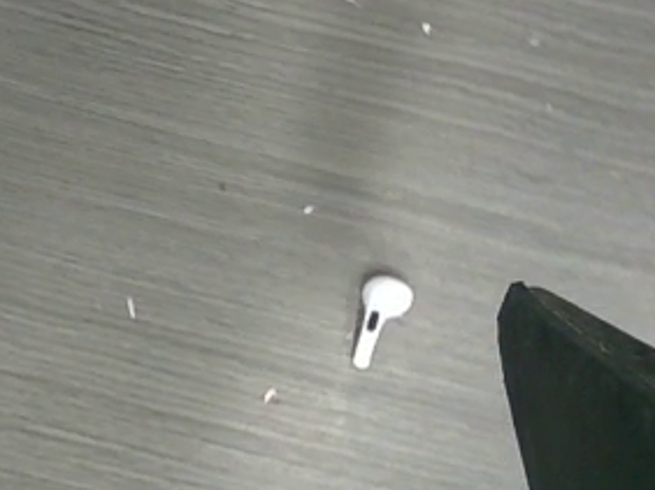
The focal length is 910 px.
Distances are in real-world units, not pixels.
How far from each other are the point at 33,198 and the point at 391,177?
122mm

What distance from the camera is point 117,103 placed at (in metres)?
0.302

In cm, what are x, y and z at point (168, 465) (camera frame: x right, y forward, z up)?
(-5.6, 31.7, -7.6)

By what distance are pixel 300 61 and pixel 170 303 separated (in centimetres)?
9.3

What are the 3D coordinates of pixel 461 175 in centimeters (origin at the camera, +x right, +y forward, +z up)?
(4.5, 31.3, 2.4)

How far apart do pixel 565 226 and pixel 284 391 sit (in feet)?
0.365

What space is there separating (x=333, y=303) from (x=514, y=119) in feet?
0.286

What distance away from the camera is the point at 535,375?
136mm

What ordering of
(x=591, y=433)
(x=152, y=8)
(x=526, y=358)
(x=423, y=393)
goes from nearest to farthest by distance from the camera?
(x=591, y=433), (x=526, y=358), (x=152, y=8), (x=423, y=393)

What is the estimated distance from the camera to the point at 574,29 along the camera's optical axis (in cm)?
31.1

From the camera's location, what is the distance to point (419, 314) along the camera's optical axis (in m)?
0.317

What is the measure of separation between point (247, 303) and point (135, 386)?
0.159ft

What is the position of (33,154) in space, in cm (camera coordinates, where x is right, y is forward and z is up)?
(-10.0, 30.1, 3.1)

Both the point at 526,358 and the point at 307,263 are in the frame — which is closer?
the point at 526,358

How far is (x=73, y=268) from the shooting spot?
1.006 feet

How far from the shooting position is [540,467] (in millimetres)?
134

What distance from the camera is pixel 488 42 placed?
0.309m

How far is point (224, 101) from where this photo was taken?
0.998 feet

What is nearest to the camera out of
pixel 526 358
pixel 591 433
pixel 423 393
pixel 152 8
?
pixel 591 433

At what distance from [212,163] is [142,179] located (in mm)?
24

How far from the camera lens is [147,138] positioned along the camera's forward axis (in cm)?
30.4

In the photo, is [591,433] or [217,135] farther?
[217,135]
